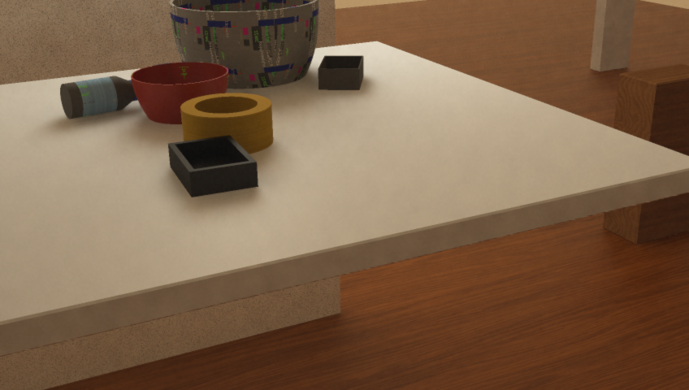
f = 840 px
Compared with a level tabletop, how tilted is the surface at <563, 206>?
About 90°
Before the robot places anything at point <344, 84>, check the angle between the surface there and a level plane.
About 90°
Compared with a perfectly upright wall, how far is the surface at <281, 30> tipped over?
About 3°
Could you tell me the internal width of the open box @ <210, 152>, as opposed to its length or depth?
About 59 mm
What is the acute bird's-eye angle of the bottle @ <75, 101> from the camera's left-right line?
About 35°
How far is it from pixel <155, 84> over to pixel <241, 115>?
About 170 mm
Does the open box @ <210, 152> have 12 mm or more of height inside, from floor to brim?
Yes
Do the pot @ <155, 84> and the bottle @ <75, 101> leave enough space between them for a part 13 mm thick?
No
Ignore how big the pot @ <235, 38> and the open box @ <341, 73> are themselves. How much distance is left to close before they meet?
About 18 mm
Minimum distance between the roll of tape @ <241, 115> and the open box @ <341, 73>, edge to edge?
About 214 mm
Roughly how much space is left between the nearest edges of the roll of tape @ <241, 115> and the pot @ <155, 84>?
About 31 mm
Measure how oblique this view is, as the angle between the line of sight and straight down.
About 68°
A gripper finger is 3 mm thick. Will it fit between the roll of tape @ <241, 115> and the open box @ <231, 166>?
Yes
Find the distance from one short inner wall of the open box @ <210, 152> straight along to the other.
About 90 mm
